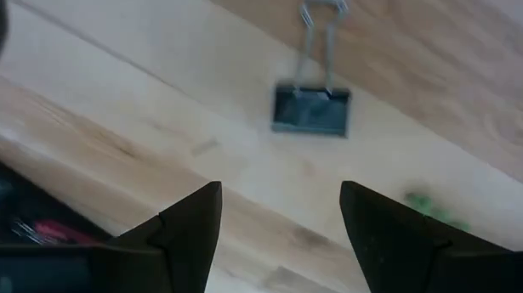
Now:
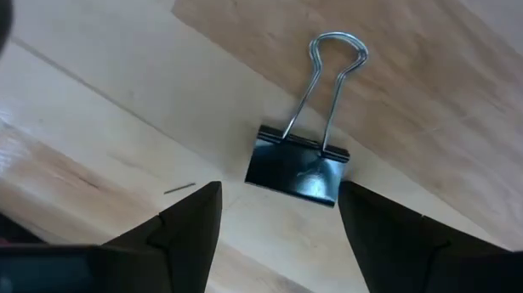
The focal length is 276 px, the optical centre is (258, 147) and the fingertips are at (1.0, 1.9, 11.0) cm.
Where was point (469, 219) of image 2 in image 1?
[455, 144]
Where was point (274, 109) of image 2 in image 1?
[283, 64]
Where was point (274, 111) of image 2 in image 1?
[283, 66]
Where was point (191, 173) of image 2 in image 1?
[218, 131]
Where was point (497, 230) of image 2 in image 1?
[479, 151]
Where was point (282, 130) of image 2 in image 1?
[293, 83]
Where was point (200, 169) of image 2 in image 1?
[226, 126]
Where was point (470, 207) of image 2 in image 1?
[453, 132]
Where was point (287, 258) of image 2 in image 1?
[302, 205]
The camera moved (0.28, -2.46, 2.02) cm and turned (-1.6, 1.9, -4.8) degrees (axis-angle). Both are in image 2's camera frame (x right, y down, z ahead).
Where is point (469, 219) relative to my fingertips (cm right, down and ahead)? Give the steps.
Same point in image 1: (455, 144)
Lens distortion: small
With the camera's turn undone = (455, 144) rotated by (1.6, -1.9, 4.8) degrees = (441, 152)
Disparity in y = 152 − 219 = -67 px
Pixels from centre = 152 − 147 = 5 px
Depth = (focal length × move down − pixels from centre × move ahead) ÷ disparity = (276 × (-2.46) − 5 × 2.02) ÷ (-67) = (-678.96 − 10.1) ÷ (-67) = -689.06 ÷ (-67) = 10.3 cm
Right of the camera = (x − centre x) × depth ÷ focal length = (469 − 258) × 10.3 ÷ 276 = 7.9 cm
Down from the camera = (y − centre y) × depth ÷ focal length = (219 − 147) × 10.3 ÷ 276 = 2.7 cm
From the fingertips = (right, down, depth) − fingertips = (7.9, 2.7, 10.3) − (1.0, 1.9, 11.0) = (6.9, 0.8, -0.7) cm
Is that point where the fingertips would close? no
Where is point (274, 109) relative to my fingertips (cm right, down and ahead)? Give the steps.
Same point in image 1: (283, 64)
Lens distortion: small
With the camera's turn undone = (283, 64) rotated by (1.6, -1.9, 4.8) degrees = (281, 58)
Disparity in y = 58 − 109 = -51 px
Pixels from centre = 58 − 147 = -89 px
Depth = (focal length × move down − pixels from centre × move ahead) ÷ disparity = (276 × (-2.46) − (-89) × 2.02) ÷ (-51) = (-678.96 − (-179.78)) ÷ (-51) = -499.18 ÷ (-51) = 9.8 cm
Right of the camera = (x − centre x) × depth ÷ focal length = (274 − 258) × 9.8 ÷ 276 = 0.6 cm
Down from the camera = (y − centre y) × depth ÷ focal length = (109 − 147) × 9.8 ÷ 276 = -1.3 cm
From the fingertips = (right, down, depth) − fingertips = (0.6, -1.3, 9.8) − (1.0, 1.9, 11.0) = (-0.4, -3.2, -1.2) cm
Is that point where the fingertips would close? no
